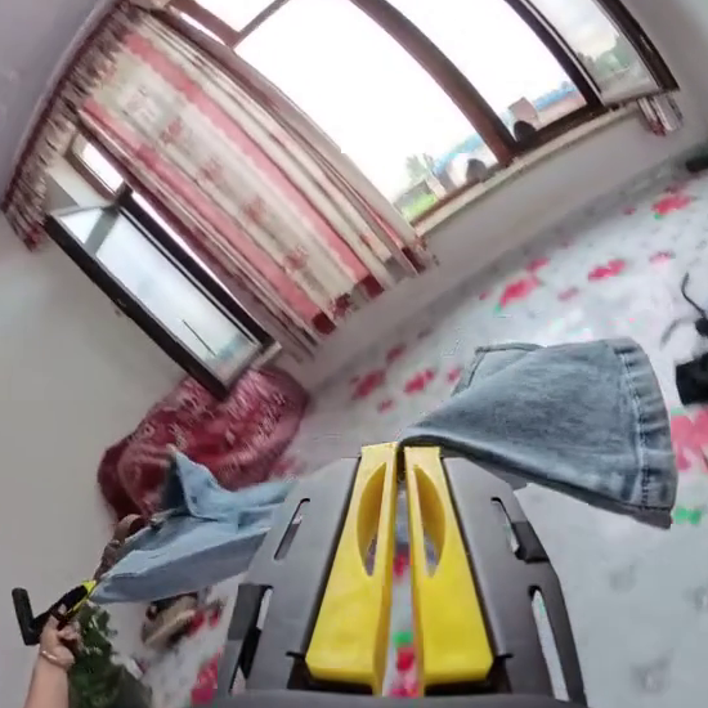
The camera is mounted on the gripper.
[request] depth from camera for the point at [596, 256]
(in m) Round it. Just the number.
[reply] 1.20
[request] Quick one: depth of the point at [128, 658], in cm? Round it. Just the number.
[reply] 110
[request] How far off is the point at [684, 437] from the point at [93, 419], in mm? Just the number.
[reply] 2426
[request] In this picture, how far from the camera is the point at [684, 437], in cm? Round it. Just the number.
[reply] 45
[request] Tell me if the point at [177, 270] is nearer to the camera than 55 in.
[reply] No
